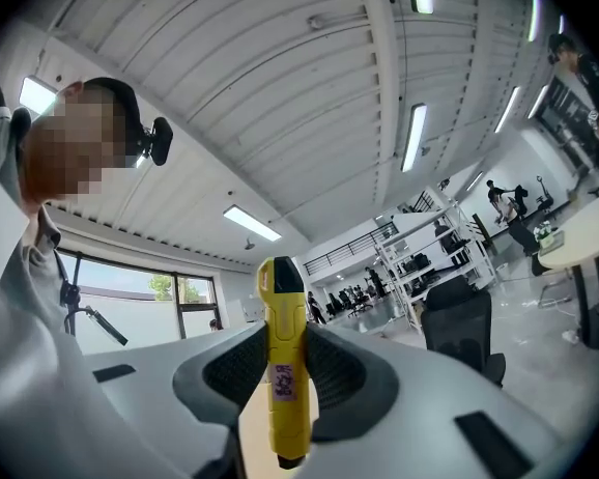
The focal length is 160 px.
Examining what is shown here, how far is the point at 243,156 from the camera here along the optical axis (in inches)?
59.14

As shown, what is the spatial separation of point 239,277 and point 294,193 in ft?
8.178

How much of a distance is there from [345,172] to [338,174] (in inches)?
4.94

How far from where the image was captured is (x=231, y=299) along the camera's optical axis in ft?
9.890

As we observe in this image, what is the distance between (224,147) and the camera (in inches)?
52.71

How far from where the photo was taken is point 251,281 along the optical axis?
398.7 cm

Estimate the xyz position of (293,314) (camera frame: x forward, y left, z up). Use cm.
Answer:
(9.9, 0.3, -5.0)

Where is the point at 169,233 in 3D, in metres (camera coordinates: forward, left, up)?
(1.940, 1.942, 0.111)

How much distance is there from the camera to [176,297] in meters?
2.141

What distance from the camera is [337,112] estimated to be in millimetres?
1426

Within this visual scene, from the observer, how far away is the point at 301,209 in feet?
9.028

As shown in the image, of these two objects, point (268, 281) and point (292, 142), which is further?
point (292, 142)

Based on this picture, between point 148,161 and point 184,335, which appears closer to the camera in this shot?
point 148,161

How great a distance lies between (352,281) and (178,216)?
471.3cm

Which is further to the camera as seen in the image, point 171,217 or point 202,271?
point 202,271

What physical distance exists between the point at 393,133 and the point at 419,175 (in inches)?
79.50

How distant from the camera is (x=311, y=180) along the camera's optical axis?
2.228 meters
